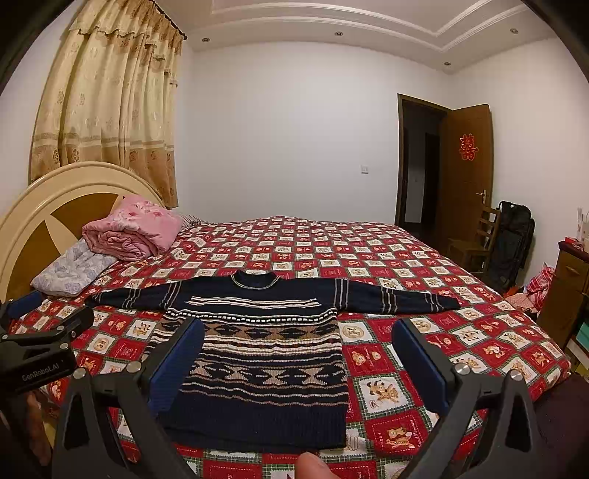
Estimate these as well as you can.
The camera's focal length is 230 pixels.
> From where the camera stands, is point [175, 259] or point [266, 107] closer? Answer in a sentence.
Point [175, 259] sits closer.
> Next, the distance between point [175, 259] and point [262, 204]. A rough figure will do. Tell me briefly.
1.5 metres
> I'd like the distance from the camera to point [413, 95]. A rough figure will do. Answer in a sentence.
It's 2.0 metres away.
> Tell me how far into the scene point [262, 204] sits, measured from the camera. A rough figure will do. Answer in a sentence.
The camera is 2.3 metres from point [262, 204].
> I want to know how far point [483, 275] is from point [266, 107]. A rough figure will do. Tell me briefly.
Just about 2.9 metres.
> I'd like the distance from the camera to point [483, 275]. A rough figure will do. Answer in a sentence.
That's 1.8 metres.
